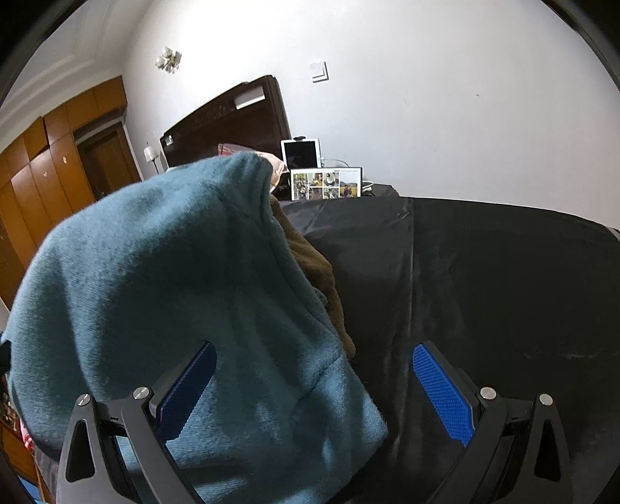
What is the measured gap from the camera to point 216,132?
142.5 cm

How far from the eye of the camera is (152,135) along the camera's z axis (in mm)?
2074

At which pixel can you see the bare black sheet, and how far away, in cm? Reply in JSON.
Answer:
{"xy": [504, 291], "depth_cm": 25.0}

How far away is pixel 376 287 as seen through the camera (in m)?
0.314

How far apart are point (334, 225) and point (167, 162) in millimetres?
2610

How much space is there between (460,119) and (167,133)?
8.108 ft

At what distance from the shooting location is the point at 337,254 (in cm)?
38.8

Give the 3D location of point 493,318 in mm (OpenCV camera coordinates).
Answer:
(221, 61, 226)

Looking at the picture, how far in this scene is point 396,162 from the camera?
0.949 m

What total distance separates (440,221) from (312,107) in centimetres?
95.5

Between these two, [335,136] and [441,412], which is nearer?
[441,412]

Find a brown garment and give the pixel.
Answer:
(310, 264)

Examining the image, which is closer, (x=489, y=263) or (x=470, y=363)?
(x=470, y=363)

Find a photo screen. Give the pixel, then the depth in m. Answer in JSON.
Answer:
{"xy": [326, 183], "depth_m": 0.882}

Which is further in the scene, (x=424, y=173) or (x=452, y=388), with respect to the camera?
(x=424, y=173)

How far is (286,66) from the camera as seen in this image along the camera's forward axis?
0.896 m

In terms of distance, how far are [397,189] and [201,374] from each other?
112.0cm

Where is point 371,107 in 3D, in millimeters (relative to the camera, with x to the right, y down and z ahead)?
(258, -705, 848)

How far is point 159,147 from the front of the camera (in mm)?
2098

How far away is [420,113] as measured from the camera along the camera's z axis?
75.2 cm
